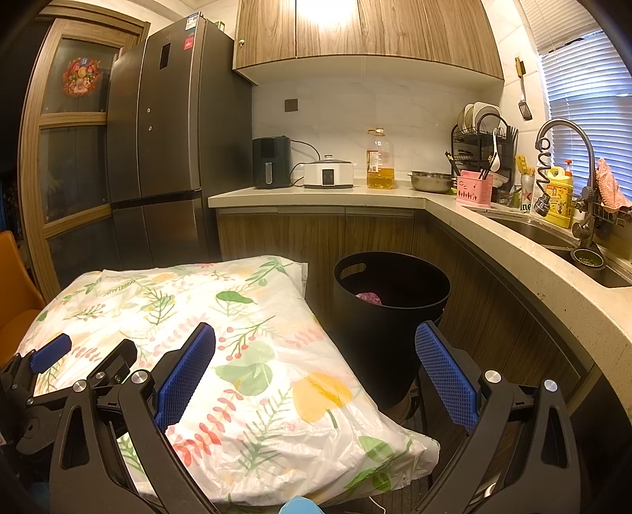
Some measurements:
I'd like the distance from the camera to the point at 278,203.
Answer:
About 1.035 m from the camera.
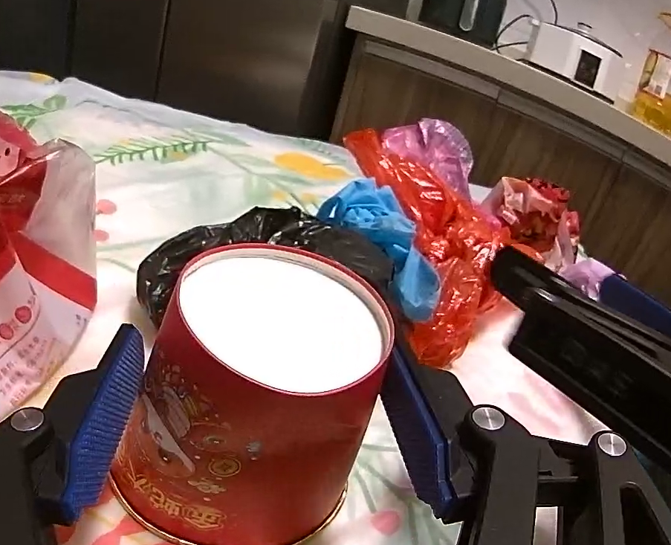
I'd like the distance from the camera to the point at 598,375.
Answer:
About 0.125 m from the camera.
